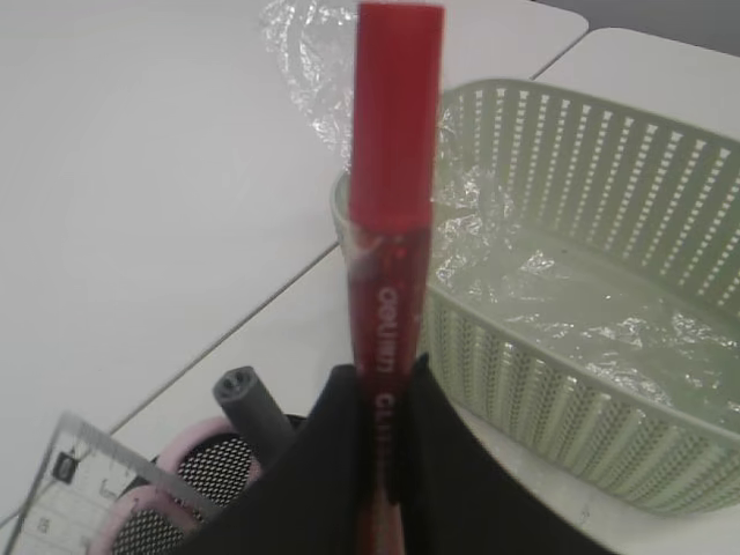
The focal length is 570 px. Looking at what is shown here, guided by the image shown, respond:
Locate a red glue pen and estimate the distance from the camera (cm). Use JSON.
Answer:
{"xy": [392, 231], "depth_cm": 8.5}

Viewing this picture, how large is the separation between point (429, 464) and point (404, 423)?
1.9 centimetres

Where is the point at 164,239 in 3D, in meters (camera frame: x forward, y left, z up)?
(0.367, 0.132, 0.012)

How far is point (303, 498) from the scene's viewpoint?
2.87 inches

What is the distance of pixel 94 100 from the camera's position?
491 millimetres

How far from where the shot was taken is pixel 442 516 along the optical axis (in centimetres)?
6.9

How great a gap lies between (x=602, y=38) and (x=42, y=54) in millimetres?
528

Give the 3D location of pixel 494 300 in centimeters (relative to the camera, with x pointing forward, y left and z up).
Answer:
(30.7, -6.7, -2.2)

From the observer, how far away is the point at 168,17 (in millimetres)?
597

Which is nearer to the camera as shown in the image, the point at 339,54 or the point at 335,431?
the point at 335,431

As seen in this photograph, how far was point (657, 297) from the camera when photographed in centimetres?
30.8

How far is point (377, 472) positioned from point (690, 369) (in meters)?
0.225

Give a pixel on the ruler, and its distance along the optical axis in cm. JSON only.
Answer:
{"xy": [64, 487], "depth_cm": 10.8}

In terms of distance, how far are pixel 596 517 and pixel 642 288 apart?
0.430ft

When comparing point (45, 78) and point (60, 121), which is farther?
point (45, 78)

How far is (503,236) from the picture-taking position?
0.312 metres

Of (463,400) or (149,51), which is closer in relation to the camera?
(463,400)

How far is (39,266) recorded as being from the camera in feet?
1.166

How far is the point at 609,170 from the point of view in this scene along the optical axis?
30.4cm
